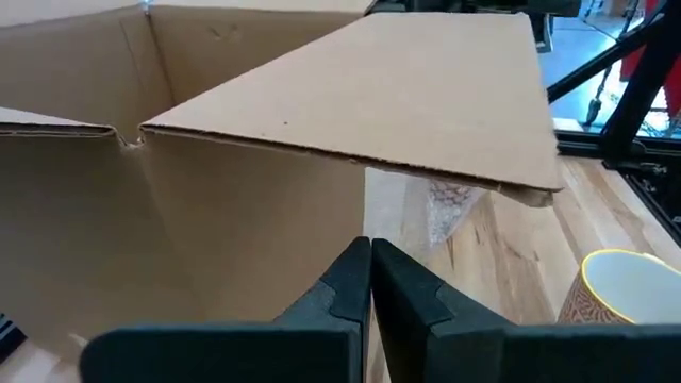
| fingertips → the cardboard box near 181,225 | 85 mm |
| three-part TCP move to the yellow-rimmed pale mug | right by 228 mm; down by 121 mm; forward by 148 mm |
